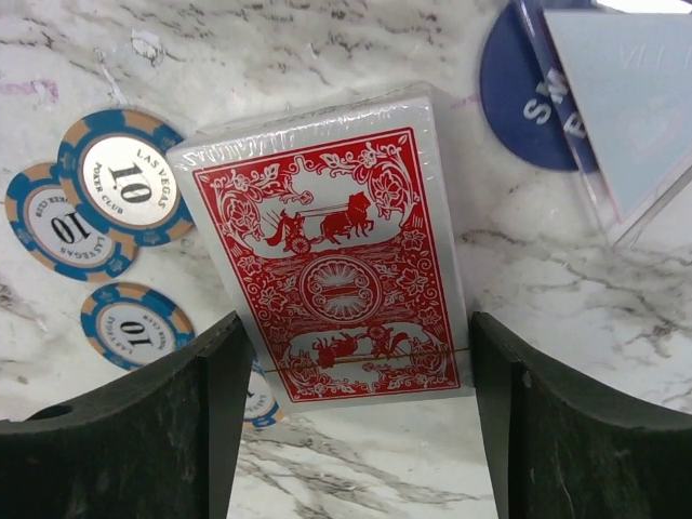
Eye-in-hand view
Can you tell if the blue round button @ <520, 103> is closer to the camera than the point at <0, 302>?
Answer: yes
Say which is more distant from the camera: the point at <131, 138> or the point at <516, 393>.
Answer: the point at <131, 138>
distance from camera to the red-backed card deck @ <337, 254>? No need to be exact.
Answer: 12 centimeters
